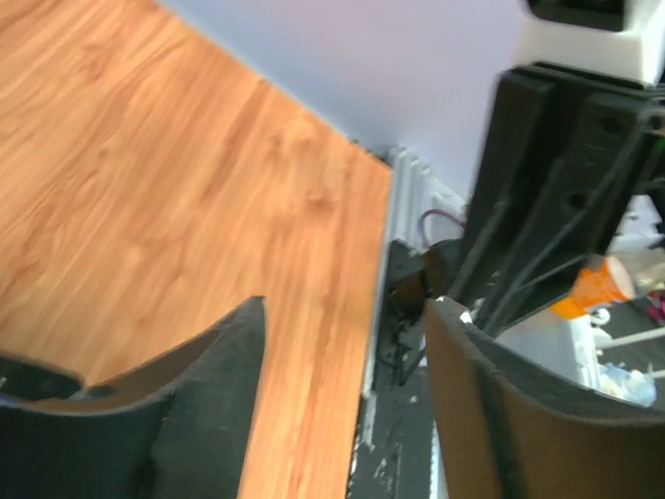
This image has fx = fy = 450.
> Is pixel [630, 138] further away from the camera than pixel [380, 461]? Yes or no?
no
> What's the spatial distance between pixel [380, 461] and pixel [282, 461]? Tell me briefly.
Roughly 12.7 centimeters in a straight line.
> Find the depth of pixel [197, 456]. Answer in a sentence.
Pixel [197, 456] sits about 8.1 centimeters away.
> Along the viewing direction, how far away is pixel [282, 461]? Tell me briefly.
About 44.7 centimeters.
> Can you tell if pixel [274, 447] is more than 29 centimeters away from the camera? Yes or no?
yes
